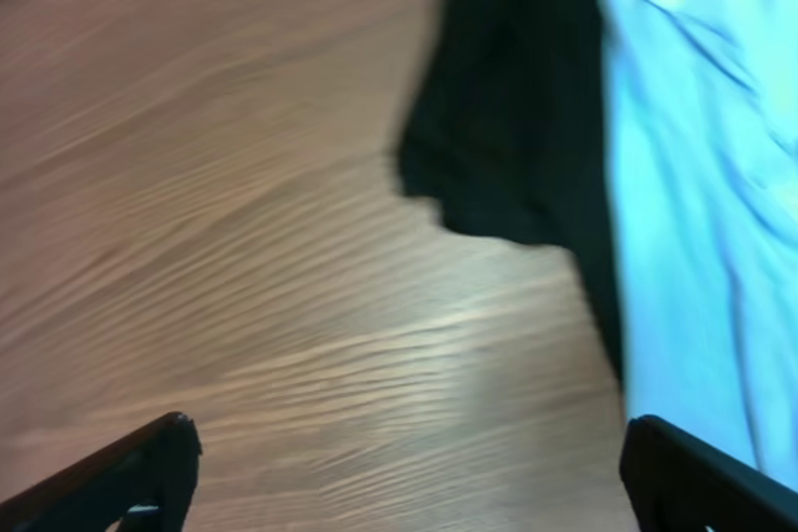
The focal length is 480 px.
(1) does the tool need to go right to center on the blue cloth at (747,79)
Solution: Yes.
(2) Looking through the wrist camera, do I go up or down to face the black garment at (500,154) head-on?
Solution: up
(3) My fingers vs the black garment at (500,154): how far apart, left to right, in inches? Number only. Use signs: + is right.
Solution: 2.1
